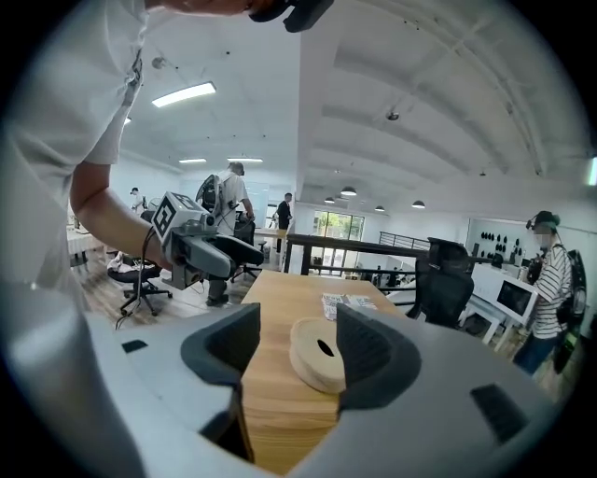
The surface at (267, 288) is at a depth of 2.4 ft.
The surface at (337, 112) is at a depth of 8.3 ft.
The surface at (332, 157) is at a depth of 15.0 ft.
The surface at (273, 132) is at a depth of 11.9 ft.
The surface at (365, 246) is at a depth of 3.5 ft.
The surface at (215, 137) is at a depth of 12.6 ft.
